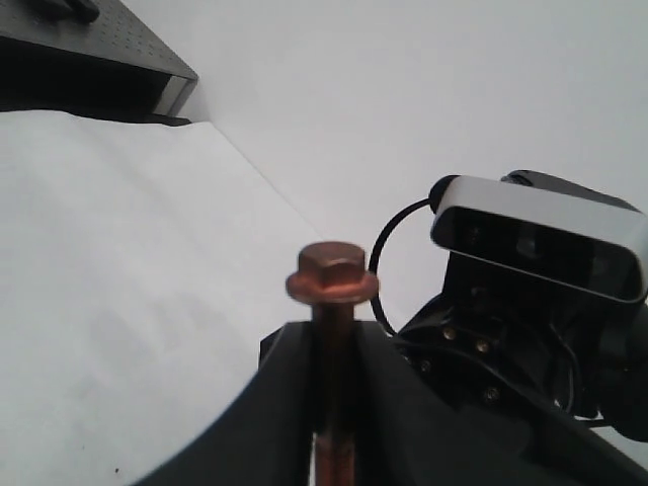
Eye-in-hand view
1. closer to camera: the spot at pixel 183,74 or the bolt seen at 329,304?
bolt seen at 329,304
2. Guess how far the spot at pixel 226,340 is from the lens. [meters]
0.456
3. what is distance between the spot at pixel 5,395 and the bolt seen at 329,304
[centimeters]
28.5
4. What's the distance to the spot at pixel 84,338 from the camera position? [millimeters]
360
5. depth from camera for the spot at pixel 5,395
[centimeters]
29.5
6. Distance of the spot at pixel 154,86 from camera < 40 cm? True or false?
False.
